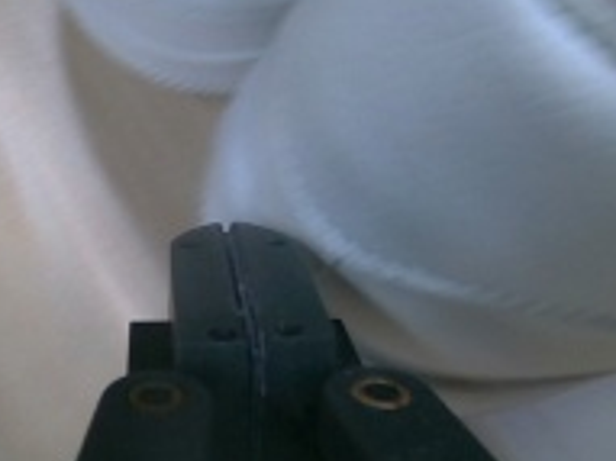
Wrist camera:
I need to know: is point 220,249 nearer the camera than point 108,249 is? (yes/no) yes
Depth reading at point 127,117 in centimetres? 18.0
how far away is point 362,224 from point 127,117
In centimetres, please. 10.2
What's the depth to point 114,417 in centimetres? 6.6
